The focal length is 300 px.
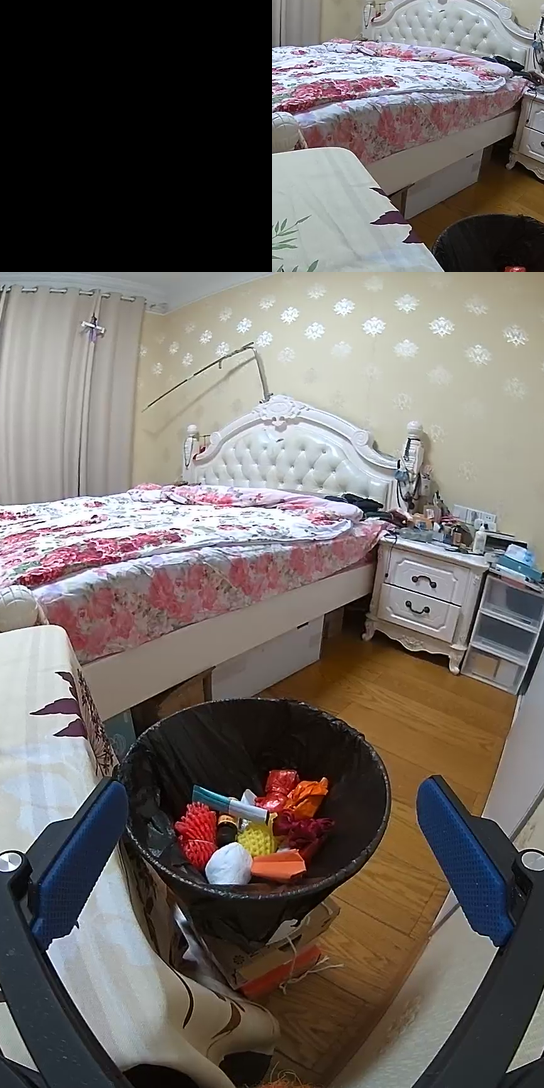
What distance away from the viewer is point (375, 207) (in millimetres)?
363

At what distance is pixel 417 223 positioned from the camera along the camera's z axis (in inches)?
53.45

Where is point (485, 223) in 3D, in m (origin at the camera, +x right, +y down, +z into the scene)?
(0.137, 0.145, 0.487)

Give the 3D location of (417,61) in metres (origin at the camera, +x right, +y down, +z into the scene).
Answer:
(0.072, -0.502, 1.964)

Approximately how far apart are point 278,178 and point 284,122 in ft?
0.921

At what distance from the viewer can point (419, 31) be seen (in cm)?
269.2

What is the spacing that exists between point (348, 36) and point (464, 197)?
2.532 meters

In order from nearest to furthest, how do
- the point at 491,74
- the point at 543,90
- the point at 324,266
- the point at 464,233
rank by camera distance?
the point at 324,266 → the point at 464,233 → the point at 491,74 → the point at 543,90

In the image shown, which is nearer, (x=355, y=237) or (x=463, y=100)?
(x=355, y=237)

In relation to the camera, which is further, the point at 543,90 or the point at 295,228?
the point at 543,90

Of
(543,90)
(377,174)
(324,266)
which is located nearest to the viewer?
(324,266)

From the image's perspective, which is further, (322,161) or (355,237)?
(322,161)

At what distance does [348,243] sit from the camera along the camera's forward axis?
0.962ft

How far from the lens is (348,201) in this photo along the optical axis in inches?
14.47

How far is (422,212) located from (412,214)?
75mm

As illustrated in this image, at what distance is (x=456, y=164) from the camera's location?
153.6 cm

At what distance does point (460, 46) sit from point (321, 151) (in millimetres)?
2206

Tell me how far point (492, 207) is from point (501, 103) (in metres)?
0.585

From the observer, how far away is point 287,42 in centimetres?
304.1

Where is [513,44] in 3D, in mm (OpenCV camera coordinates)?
(837, -753, 2194)

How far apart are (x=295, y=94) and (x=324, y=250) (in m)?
0.641

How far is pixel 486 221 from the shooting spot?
487 mm

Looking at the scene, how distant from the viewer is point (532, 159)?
1916 mm
